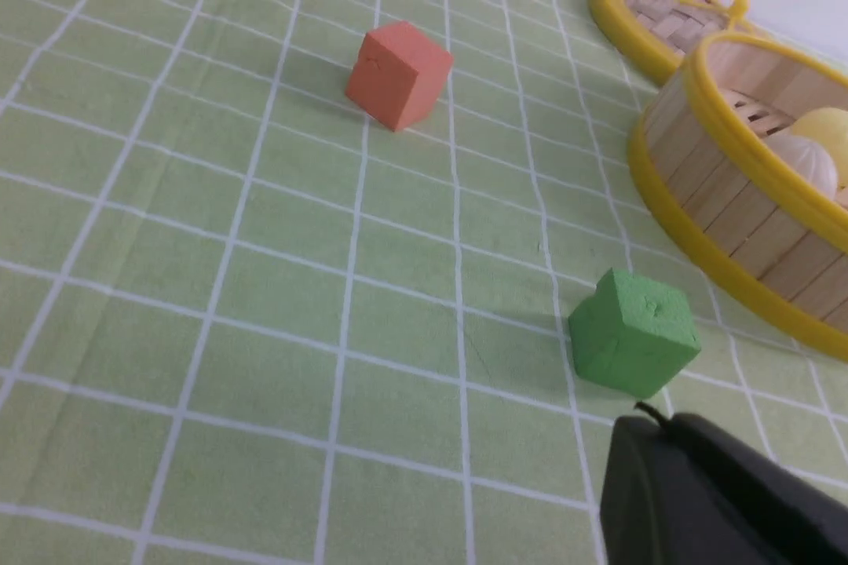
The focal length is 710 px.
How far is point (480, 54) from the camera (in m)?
0.449
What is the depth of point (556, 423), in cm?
25.9
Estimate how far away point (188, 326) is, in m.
0.228
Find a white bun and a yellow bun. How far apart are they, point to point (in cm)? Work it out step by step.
White bun: at (806, 165), depth: about 35.7 cm
Yellow bun: at (838, 136), depth: about 41.6 cm
Offset across the image: about 6.1 cm
Depth offset = 41.6 - 35.7 = 5.9 cm
Total distance = sqrt(offset across the image^2 + depth offset^2) = sqrt(6.1^2 + 5.9^2) = 8.5 cm
